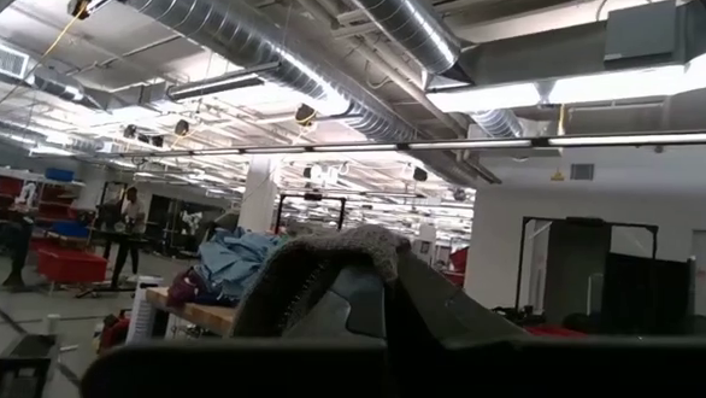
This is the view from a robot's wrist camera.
Tell me the distance between the camera and point 625,27. Round it.
about 2.3 m
Point 498,215 or point 289,62, farther from camera?
point 498,215
Point 337,180 vs point 413,133: is the first one nearer the camera?
no
What distance separates point 469,10 from the camera? Round it.
about 2.8 m
Please determine how far apart point 413,133 and point 625,27 are. Round it.
about 2.8 m
Let me check the distance from point 0,214 to point 337,180. Round it.
about 4.8 m
Depth to point 0,214, please. Round it.
about 5.2 m
Point 498,215 from point 289,62, distance? Round it.
about 4.1 m
